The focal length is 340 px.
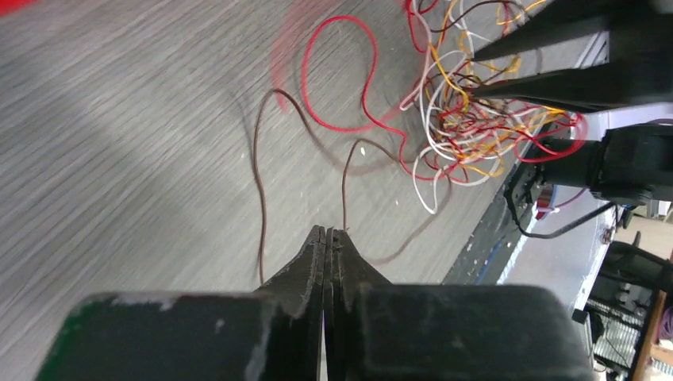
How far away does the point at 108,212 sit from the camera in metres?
0.16

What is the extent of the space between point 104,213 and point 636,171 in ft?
1.59

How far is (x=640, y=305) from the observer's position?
2729 mm

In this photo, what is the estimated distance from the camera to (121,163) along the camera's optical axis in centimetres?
15.9

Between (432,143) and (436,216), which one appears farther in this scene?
(436,216)

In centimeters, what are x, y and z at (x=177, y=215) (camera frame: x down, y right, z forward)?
(1.3, -8.4, 18.0)

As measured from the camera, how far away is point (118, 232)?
0.536 feet

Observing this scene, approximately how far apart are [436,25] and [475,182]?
0.17m

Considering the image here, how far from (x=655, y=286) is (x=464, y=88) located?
292.4cm

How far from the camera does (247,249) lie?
0.21 meters

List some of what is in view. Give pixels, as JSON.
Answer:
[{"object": "dark brown cable", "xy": [344, 186]}]

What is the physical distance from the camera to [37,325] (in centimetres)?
14.9

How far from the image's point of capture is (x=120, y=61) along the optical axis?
0.15m

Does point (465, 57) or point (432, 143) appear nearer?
point (432, 143)

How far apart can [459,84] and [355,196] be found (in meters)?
0.16

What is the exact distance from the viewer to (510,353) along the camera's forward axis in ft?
0.10

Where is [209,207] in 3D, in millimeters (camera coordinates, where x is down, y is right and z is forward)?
(9, -71, 190)

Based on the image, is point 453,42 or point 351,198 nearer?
point 351,198
